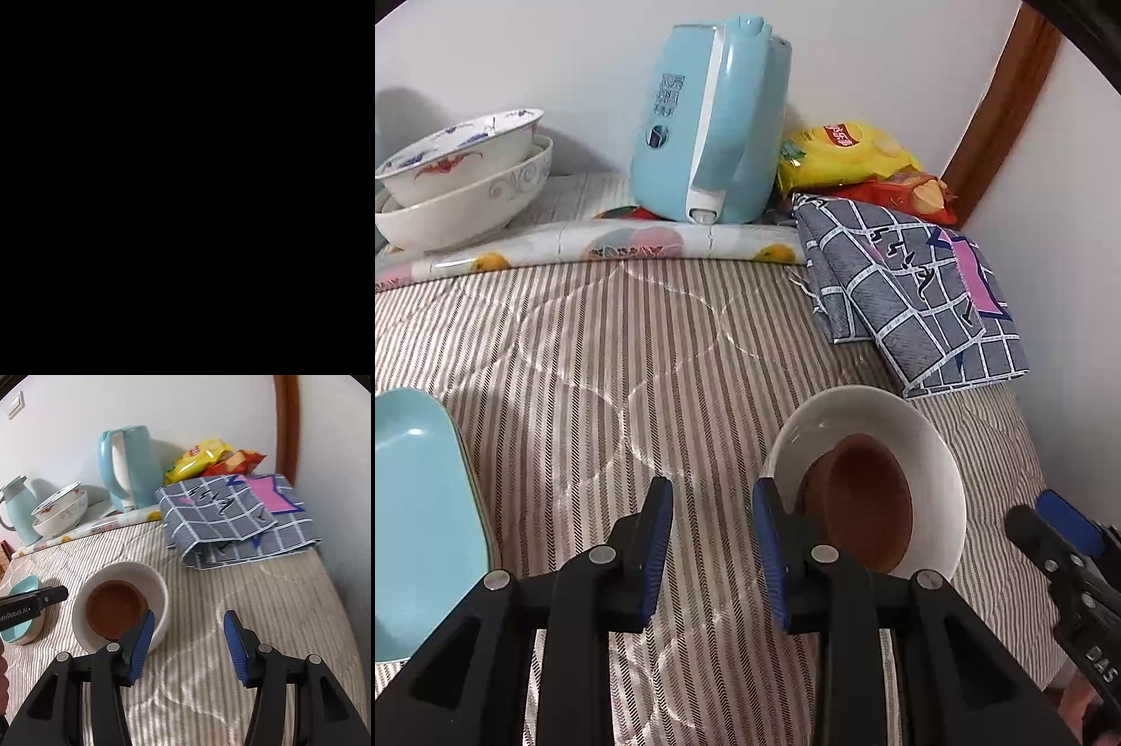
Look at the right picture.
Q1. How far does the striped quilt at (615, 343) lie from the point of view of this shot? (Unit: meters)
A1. 0.226 m

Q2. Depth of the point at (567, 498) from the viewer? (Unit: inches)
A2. 6.4 in

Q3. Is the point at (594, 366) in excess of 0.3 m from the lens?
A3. nope

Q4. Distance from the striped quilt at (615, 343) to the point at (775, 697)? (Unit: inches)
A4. 9.5 in

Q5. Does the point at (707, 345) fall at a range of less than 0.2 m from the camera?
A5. nope

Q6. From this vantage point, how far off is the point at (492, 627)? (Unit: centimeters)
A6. 4.1 cm

